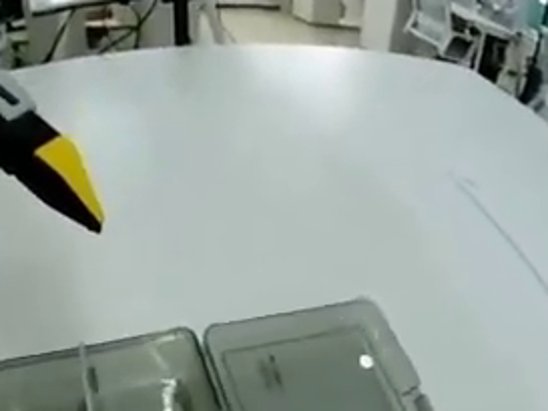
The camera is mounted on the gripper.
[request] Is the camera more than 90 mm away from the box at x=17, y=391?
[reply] Yes
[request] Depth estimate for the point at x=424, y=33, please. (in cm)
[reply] 318.9 cm
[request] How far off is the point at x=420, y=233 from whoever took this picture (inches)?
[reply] 15.2 in
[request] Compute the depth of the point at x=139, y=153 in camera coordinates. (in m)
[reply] 0.412 m
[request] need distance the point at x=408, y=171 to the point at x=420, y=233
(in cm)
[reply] 11.2 cm
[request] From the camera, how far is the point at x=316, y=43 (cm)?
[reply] 380.9 cm
